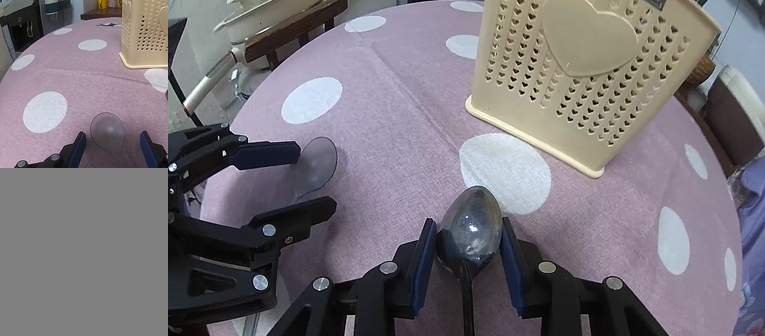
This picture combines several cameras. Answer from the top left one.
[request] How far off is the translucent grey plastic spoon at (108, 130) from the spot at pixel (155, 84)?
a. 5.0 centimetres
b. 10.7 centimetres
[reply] b
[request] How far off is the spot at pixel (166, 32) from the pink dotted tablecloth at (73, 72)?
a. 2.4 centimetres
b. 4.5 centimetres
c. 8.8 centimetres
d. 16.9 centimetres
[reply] d
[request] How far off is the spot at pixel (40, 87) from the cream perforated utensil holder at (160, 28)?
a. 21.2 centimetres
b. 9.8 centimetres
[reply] a
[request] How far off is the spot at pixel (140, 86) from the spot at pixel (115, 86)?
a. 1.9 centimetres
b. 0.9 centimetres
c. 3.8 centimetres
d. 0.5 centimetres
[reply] c
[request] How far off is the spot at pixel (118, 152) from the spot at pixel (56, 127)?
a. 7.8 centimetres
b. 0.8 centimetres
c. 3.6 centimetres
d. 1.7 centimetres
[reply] a
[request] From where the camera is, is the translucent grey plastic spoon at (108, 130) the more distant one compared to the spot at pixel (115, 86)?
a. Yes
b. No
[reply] b
